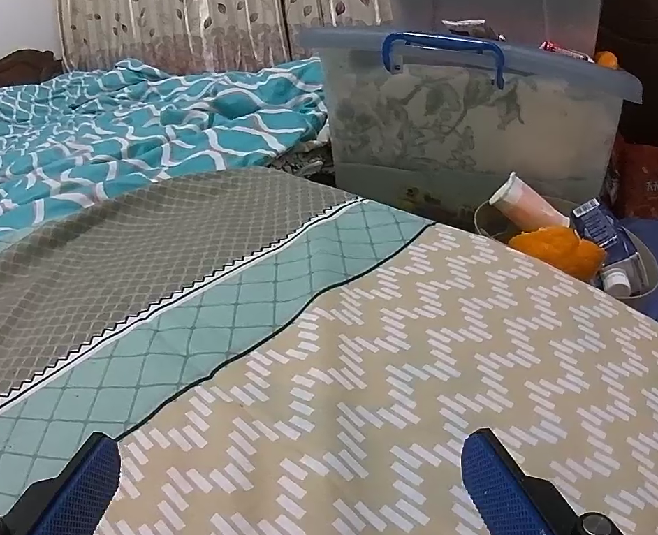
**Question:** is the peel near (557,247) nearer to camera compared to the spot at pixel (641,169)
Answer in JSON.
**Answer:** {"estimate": true}

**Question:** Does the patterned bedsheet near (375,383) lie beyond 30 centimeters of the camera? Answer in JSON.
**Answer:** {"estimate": false}

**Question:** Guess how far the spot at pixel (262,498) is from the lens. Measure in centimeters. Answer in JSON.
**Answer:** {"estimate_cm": 16.6}

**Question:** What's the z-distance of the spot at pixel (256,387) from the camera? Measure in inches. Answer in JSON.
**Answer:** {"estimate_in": 8.9}

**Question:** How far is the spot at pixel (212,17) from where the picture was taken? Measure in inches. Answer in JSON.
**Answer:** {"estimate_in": 54.2}

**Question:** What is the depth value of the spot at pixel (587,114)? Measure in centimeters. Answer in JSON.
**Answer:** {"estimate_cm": 41.9}

